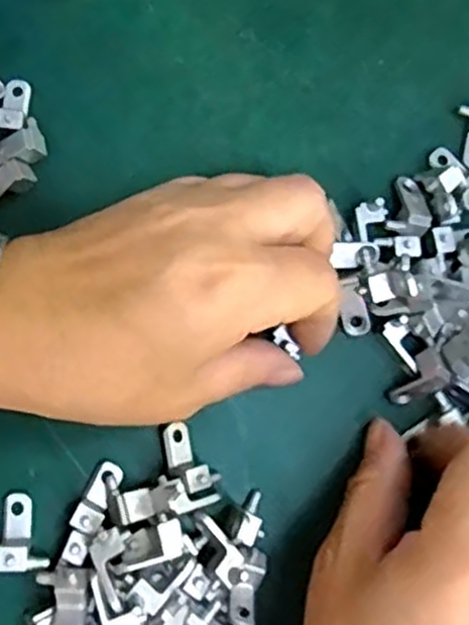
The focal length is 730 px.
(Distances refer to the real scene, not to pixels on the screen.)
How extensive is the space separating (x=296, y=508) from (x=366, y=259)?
9.3cm

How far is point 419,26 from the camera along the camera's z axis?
301mm

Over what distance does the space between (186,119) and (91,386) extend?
12.4 cm

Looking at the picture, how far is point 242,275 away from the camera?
0.694ft

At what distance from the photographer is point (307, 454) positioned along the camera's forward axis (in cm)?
28.1

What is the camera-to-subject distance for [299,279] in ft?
0.742

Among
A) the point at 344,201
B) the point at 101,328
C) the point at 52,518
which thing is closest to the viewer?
the point at 101,328

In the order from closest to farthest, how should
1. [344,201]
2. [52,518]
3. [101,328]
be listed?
[101,328] → [52,518] → [344,201]

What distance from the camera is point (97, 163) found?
27.8 centimetres

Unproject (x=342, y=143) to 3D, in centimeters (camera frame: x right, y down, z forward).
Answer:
(4.3, -6.8, 29.2)

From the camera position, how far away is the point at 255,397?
0.912 ft

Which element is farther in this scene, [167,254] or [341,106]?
[341,106]

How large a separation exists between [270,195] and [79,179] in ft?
0.281

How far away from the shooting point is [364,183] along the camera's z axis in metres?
0.292

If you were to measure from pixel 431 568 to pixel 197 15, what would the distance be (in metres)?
0.213

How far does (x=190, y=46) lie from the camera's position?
0.285 m

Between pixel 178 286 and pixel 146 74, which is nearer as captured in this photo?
pixel 178 286

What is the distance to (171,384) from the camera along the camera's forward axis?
0.220 meters

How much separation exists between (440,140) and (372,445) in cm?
12.3

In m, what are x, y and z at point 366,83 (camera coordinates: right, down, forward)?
(0.054, -0.094, 0.294)

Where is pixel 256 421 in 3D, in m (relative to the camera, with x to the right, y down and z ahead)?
(0.007, 0.039, 0.278)

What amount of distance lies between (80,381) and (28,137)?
105 mm

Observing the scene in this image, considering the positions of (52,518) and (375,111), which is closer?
(52,518)
